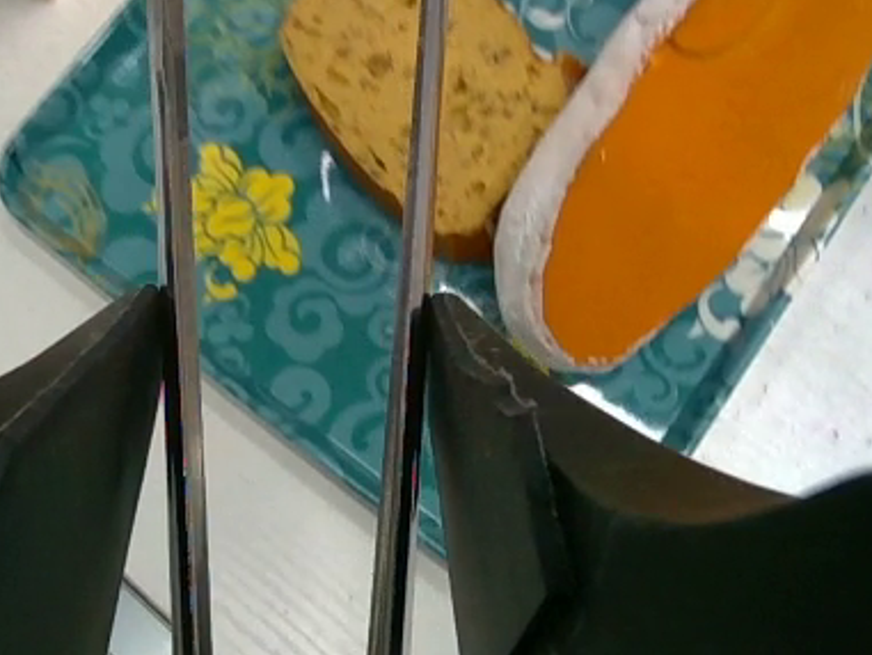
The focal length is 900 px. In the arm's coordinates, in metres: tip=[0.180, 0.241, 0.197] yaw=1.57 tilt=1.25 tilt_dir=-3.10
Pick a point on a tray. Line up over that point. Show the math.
Tray: at (284, 317)
Going straight down, the gripper lands at: (376, 436)
Gap right in the picture ≈ -0.033 m
Gap up in the picture ≈ 0.042 m
Picture right, in the arm's axes = (cos(yaw), sin(yaw)) = (cos(1.57), sin(1.57)) = (0.001, 1.000)
Picture up, in the arm's axes = (-sin(yaw), cos(yaw)) = (-1.000, 0.001)
Move = gap right × picture right + gap up × picture up = -0.033 × (0.001, 1.000) + 0.042 × (-1.000, 0.001) = (-0.042, -0.033) m
Goal = tip + move = (0.180, 0.241) + (-0.042, -0.033) = (0.138, 0.208) m
Distance to move = √((-0.042)² + (-0.033)²) = 0.053 m
Lined up already (within 0.02 m)? 0.053 ≥ 0.02, so no
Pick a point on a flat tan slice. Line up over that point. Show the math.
Flat tan slice: at (365, 76)
Going straight down, the gripper lands at: (376, 436)
Gap right in the picture ≈ -0.001 m
Gap up in the picture ≈ 0.123 m
Picture right, in the arm's axes = (cos(yaw), sin(yaw)) = (cos(1.57), sin(1.57)) = (0.001, 1.000)
Picture up, in the arm's axes = (-sin(yaw), cos(yaw)) = (-1.000, 0.001)
Move = gap right × picture right + gap up × picture up = -0.001 × (0.001, 1.000) + 0.123 × (-1.000, 0.001) = (-0.123, -0.001) m
Goal = tip + move = (0.180, 0.241) + (-0.123, -0.001) = (0.057, 0.240) m
Distance to move = √((-0.123)² + (-0.001)²) = 0.123 m
Lined up already (within 0.02 m)? 0.123 ≥ 0.02, so no
